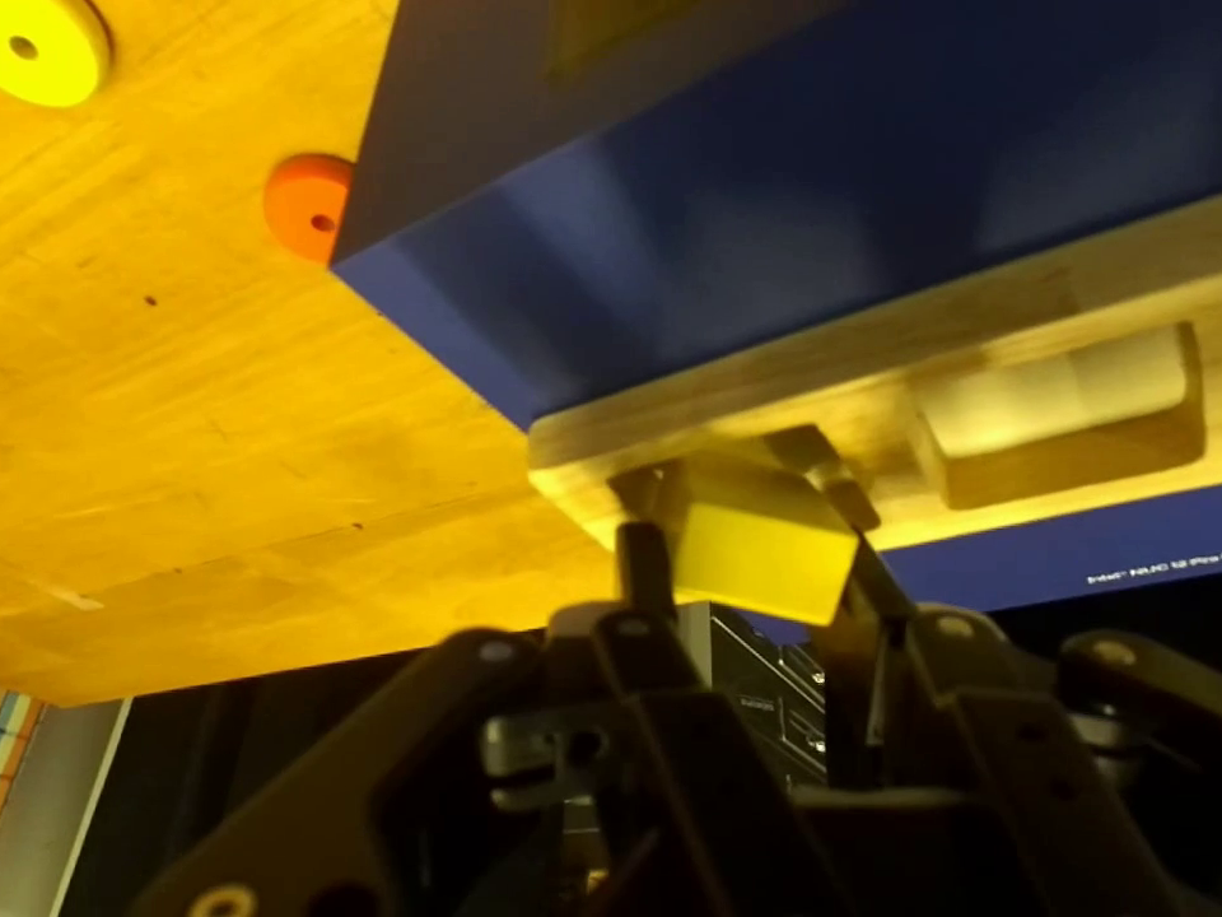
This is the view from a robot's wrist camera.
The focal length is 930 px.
I'm wondering whether the small bright yellow block at column 764, row 543 is less wide than 1.5 centimetres. Write 1 for yes and 0 for no.
0
Give me the depth of the small bright yellow block at column 764, row 543. Measure in centimetres.
15.4 centimetres
